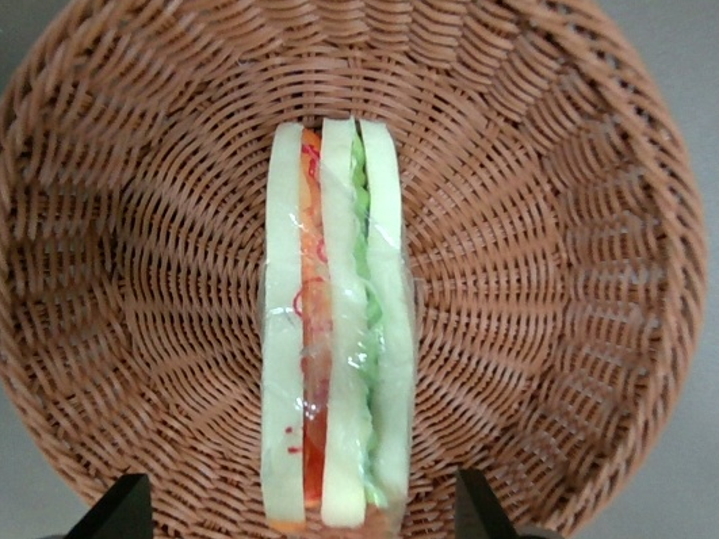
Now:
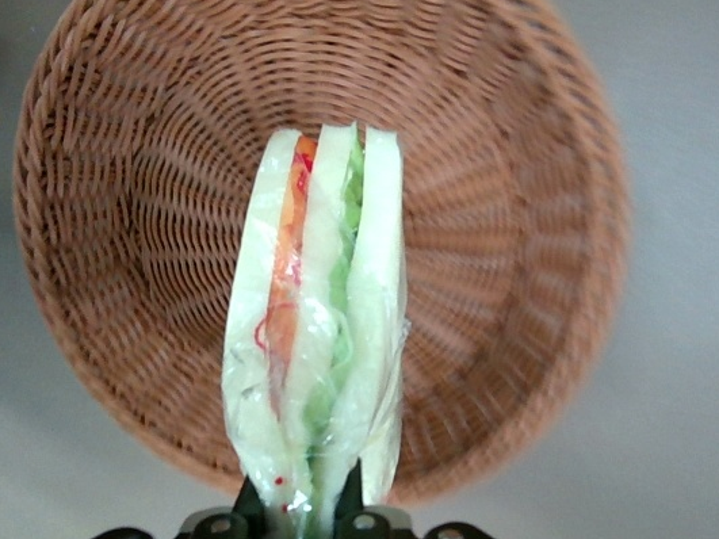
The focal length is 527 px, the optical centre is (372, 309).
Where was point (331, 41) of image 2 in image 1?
[369, 76]
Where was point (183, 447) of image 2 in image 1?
[169, 534]
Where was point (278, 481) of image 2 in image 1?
moved
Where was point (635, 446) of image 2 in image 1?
[659, 519]
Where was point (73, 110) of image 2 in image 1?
[55, 137]
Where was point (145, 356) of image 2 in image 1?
[124, 422]
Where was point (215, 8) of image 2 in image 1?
[239, 29]
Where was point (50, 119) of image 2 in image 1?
[26, 147]
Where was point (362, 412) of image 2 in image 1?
moved
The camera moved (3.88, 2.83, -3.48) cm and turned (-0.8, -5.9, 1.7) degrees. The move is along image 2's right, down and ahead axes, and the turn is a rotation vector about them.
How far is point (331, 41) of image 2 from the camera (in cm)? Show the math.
Same point in image 1: (369, 76)
Lens distortion: small
With the camera's turn undone = (369, 76) rotated by (0.8, 5.9, -1.7) degrees = (416, 66)
Disparity in x = 416 - 331 = 85 px
Pixels from centre = 416 - 372 = 44 px
Depth = (focal length * move right - pixels from centre * move ahead) / disparity = (527 * 3.88 - 44 * (-3.48)) / 85 = (2044.76 - (-153.12)) / 85 = 2197.88 / 85 = 25.9 cm
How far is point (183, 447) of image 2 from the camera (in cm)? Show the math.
Same point in image 1: (169, 534)
Lens distortion: small
With the camera's turn undone = (169, 534) rotated by (0.8, 5.9, -1.7) degrees = (236, 523)
Disparity in y = 523 - 447 = 76 px
Pixels from centre = 523 - 309 = 214 px
Depth = (focal length * move down - pixels from centre * move ahead) / disparity = (527 * 2.83 - 214 * (-3.48)) / 76 = (1491.41 - (-744.72)) / 76 = 2236.13 / 76 = 29.4 cm
